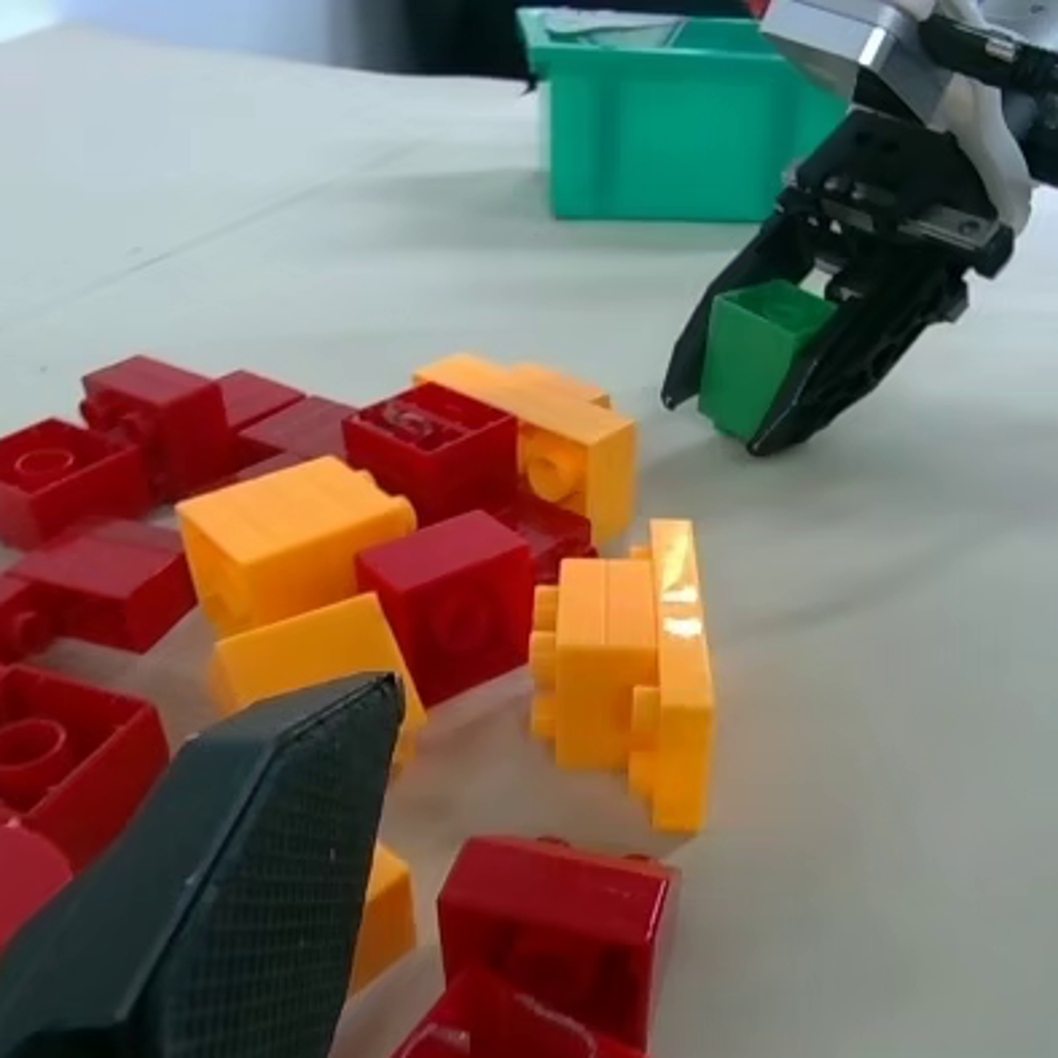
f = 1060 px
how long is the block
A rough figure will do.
That's around 5 cm.

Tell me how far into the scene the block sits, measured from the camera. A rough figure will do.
It's about 31 cm away.

